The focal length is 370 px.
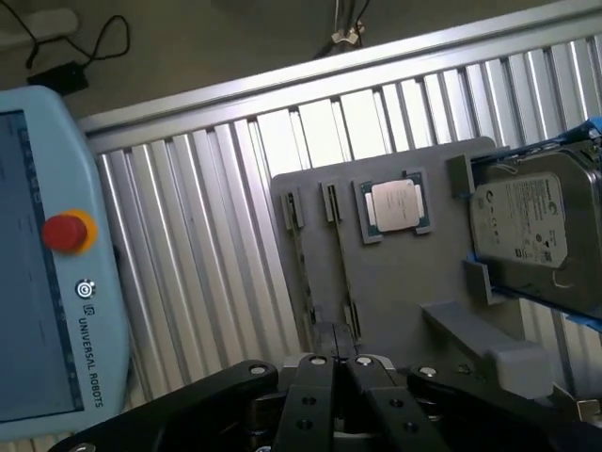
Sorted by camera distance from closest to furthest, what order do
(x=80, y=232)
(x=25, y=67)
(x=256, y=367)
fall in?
(x=256, y=367) → (x=80, y=232) → (x=25, y=67)

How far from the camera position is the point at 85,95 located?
118.9cm

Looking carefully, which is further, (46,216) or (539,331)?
(539,331)

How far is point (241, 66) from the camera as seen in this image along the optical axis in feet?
3.83

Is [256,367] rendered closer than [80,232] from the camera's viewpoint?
Yes

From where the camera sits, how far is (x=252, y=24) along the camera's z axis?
1165 millimetres

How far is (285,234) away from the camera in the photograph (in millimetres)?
349

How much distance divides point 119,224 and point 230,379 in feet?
1.00

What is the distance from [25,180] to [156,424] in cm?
32.3

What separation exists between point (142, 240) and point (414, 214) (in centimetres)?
25.6

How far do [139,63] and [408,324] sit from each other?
121.3cm

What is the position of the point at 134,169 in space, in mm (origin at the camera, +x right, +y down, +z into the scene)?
(-161, -59, 358)

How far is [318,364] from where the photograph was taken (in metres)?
0.11

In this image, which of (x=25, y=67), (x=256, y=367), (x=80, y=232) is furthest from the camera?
(x=25, y=67)

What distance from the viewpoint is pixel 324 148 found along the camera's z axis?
1.140ft

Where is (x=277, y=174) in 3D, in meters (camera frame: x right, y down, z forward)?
(-0.021, -0.052, 0.349)

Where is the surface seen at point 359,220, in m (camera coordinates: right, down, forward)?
(0.054, -0.009, 0.338)

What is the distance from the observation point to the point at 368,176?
339 mm

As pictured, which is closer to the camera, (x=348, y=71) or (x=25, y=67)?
(x=348, y=71)

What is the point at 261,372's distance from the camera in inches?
4.09

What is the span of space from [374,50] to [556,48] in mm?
170

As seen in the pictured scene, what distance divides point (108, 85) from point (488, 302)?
50.72 inches

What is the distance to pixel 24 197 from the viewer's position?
1.032 feet
